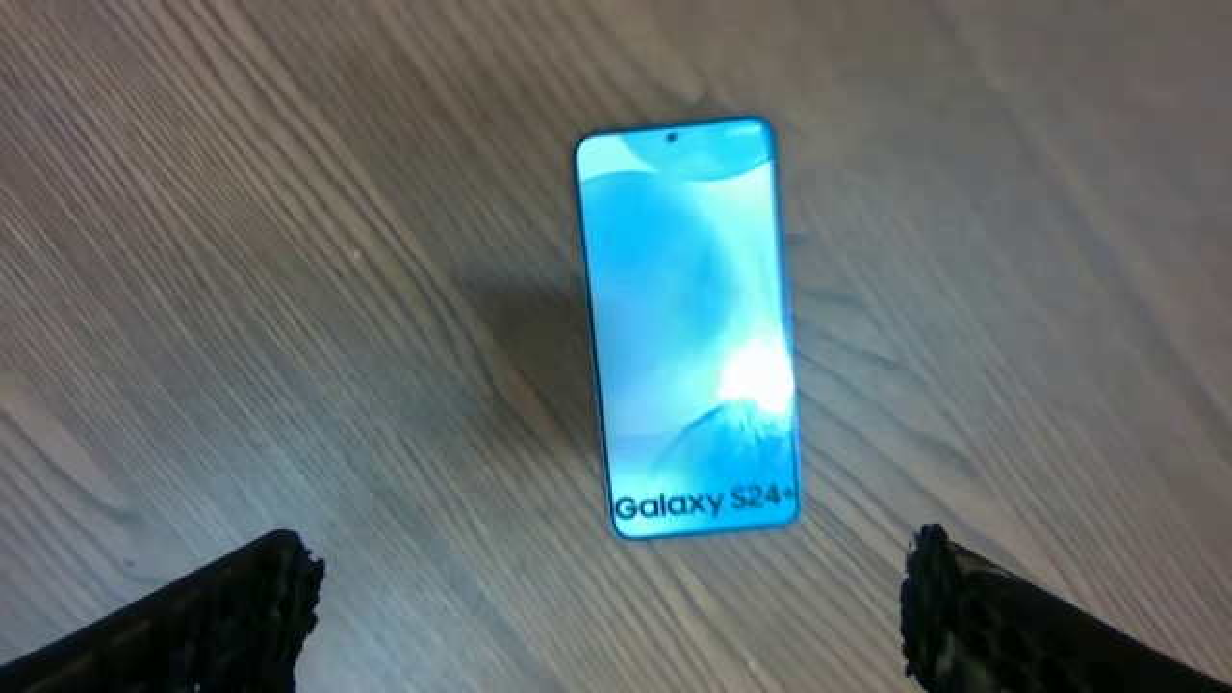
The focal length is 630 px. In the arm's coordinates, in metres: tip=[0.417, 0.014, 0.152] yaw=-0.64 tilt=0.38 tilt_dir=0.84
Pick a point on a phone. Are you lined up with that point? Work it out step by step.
Phone: at (678, 181)
Spot straight below the gripper: (602, 404)
Error right in the image ≈ 0.027 m
Error up in the image ≈ 0.084 m
Image right, in the arm's axes = (cos(yaw), sin(yaw)) = (cos(-0.64), sin(-0.64)) = (0.802, -0.597)
Image up, in the arm's axes = (-sin(yaw), cos(yaw)) = (0.597, 0.802)
Move = error right × image right + error up × image up = 0.027 × (0.802, -0.597) + 0.084 × (0.597, 0.802) = (0.072, 0.051) m
Target = tip + move = (0.417, 0.014) + (0.072, 0.051) = (0.489, 0.065) m
Length of the move = √(0.072² + 0.051²) = 0.088 m
Lined up (within 0.02 m)? 0.088 ≥ 0.02, so no
